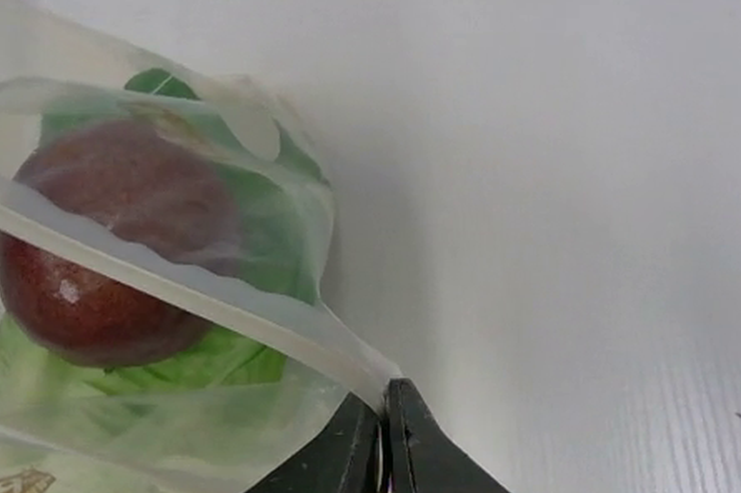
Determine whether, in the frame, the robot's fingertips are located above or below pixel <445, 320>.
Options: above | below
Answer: below
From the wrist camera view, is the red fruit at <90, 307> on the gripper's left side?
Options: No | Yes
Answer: Yes
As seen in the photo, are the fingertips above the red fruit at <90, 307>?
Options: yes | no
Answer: no
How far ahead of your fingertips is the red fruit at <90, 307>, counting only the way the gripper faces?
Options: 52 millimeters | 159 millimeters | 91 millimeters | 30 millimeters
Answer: 30 millimeters
